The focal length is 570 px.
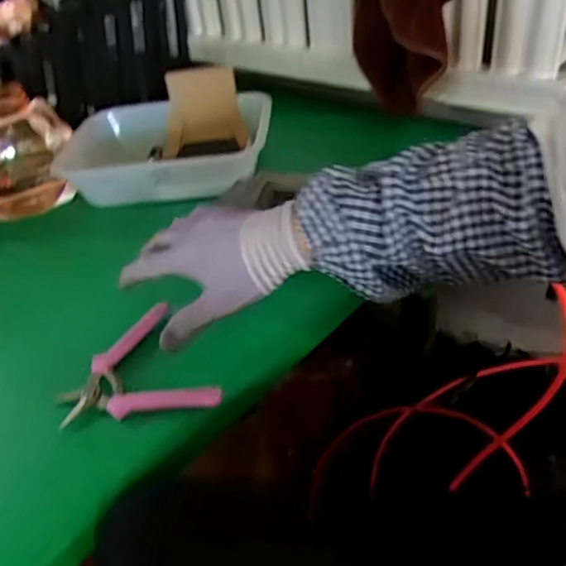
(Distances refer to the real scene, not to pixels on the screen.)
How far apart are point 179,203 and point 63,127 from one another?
0.642 feet

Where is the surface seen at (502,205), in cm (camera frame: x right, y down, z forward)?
(14.7, -5.2, 38.1)

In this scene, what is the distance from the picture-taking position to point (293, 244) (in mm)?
415

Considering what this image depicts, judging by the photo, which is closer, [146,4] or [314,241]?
[314,241]

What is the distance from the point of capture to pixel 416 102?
0.770m

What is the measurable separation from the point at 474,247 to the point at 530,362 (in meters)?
0.679

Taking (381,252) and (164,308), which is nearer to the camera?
(381,252)

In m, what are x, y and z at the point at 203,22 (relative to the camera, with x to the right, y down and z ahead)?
(-0.137, -0.452, 0.993)

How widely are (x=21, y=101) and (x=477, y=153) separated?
2.006 feet

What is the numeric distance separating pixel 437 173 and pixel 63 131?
573 mm

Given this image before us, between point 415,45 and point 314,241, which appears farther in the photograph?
point 415,45

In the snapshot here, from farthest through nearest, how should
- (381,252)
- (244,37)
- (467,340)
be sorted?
(467,340) → (244,37) → (381,252)

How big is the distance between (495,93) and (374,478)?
605mm

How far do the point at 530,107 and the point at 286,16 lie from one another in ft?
1.417

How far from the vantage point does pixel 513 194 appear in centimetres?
38.0

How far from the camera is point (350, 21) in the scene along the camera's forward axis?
80.2 cm

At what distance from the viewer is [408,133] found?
886 mm

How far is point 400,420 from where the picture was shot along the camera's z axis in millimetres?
983

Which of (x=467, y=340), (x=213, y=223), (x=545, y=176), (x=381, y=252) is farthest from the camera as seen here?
(x=467, y=340)

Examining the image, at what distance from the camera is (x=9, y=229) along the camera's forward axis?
733 mm

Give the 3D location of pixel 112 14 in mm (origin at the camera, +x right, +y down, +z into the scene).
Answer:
(-288, -452, 962)

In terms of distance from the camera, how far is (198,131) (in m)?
0.842

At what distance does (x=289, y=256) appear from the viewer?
0.420 metres
